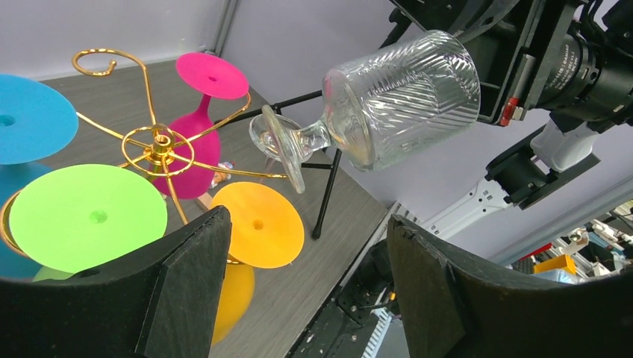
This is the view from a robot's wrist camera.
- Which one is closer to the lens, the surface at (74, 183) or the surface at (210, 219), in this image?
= surface at (210, 219)
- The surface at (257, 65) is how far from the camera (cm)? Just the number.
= 96.6
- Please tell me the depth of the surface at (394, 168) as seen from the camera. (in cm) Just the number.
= 89.8
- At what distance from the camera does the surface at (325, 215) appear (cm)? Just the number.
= 77.4
